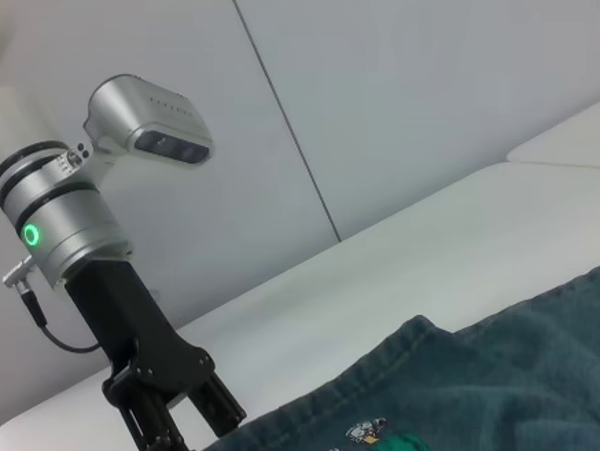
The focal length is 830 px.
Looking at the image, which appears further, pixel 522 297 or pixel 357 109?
pixel 357 109

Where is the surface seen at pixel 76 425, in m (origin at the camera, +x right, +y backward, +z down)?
(-0.189, -0.702, 0.169)

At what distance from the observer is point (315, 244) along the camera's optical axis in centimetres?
87.5

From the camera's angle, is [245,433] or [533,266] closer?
[245,433]

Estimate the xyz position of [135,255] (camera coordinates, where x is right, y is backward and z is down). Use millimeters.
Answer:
(-163, -819, 29)

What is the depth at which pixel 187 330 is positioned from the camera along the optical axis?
812 millimetres

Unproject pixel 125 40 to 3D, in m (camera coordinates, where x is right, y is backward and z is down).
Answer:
(-0.164, -0.783, -0.174)

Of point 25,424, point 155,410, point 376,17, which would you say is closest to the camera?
point 155,410

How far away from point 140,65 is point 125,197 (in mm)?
127

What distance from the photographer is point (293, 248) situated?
0.869 m

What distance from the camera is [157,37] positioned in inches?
31.14

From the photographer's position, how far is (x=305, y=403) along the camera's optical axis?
0.508 m

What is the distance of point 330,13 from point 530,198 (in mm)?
272

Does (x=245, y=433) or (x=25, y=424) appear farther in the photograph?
(x=25, y=424)

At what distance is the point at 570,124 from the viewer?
2.973ft

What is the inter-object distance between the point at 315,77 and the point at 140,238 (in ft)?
0.782

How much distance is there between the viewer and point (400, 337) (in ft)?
1.655

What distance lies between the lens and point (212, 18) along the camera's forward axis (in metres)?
0.802

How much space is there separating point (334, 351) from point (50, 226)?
0.234 meters

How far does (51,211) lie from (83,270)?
43 millimetres

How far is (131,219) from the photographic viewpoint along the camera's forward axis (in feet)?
2.668

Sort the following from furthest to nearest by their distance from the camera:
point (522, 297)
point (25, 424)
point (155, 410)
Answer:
point (25, 424), point (522, 297), point (155, 410)

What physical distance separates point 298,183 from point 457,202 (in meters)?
0.162
